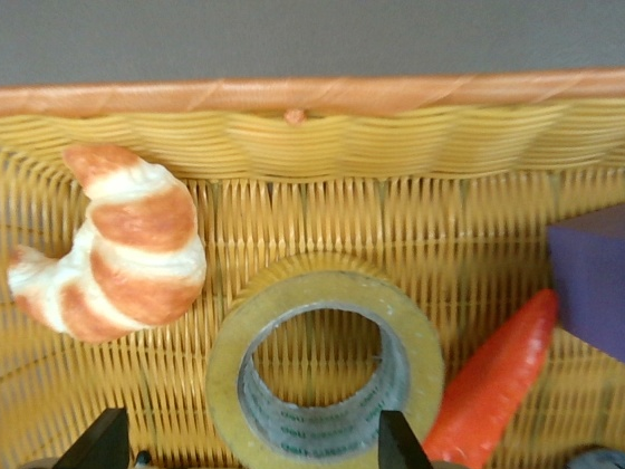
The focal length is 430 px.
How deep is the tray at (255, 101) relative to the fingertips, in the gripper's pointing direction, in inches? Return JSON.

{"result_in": 0.6}

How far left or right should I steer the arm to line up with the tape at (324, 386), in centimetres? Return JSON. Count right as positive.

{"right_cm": 3.6}

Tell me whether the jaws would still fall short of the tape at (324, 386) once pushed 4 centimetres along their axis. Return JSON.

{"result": true}

